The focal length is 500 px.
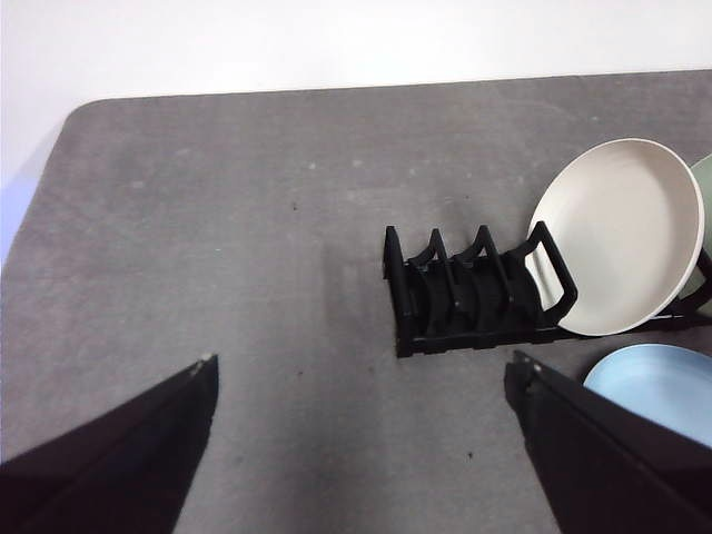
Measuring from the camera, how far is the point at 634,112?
0.821 meters

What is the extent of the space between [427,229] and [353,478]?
32.2 cm

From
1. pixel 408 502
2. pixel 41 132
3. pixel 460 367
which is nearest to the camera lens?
pixel 408 502

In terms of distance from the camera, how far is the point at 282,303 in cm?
56.9

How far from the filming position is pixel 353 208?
2.192 feet

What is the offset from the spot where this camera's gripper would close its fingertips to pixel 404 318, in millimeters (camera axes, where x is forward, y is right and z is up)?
(344, 38, -21)

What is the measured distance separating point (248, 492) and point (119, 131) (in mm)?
577

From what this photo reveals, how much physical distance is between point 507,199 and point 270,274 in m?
0.334

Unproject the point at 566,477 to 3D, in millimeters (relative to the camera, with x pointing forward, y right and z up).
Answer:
(104, 42, -43)

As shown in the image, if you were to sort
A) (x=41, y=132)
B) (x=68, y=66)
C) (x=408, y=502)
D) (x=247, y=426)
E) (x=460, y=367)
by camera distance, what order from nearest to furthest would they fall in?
(x=408, y=502) < (x=247, y=426) < (x=460, y=367) < (x=68, y=66) < (x=41, y=132)

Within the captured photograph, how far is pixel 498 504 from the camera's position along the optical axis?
0.439 m

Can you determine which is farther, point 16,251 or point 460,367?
point 16,251

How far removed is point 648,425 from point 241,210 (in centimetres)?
61.4

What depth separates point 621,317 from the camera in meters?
0.478

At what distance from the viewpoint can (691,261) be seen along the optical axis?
1.403ft

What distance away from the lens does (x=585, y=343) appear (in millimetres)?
546

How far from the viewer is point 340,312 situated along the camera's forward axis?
56.4 centimetres

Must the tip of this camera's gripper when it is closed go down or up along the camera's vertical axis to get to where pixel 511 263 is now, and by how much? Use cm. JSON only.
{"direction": "up", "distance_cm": 3.2}

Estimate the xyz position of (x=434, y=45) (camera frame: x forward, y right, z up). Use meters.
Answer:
(0.823, 0.113, 0.361)

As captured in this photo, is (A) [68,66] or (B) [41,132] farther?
(B) [41,132]

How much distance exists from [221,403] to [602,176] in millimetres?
456

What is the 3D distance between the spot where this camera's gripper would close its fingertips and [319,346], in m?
0.409

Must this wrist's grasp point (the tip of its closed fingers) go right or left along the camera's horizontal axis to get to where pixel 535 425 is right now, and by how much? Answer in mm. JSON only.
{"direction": "right", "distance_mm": 39}

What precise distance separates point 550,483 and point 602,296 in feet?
1.467

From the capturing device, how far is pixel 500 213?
671mm

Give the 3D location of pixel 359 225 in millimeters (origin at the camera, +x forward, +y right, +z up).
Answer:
(649, -6, 55)

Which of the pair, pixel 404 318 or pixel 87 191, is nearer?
pixel 404 318
